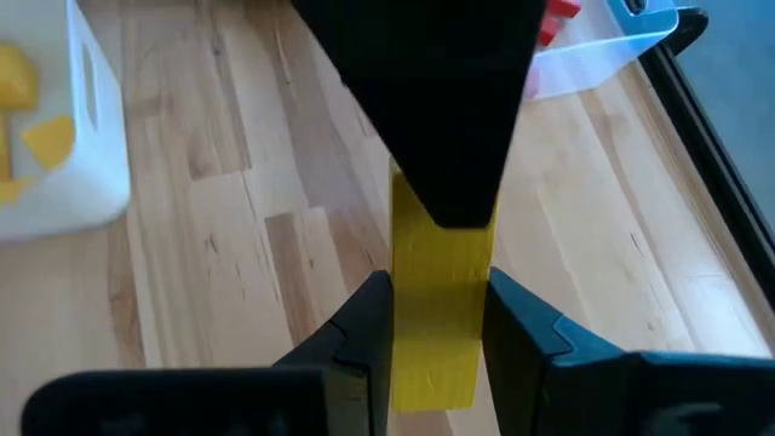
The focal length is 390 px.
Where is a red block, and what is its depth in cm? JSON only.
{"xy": [552, 19], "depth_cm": 39.3}
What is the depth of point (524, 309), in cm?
8.0
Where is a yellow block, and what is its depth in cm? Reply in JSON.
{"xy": [442, 256], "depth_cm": 9.1}
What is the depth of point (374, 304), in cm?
8.3
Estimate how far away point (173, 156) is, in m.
0.287
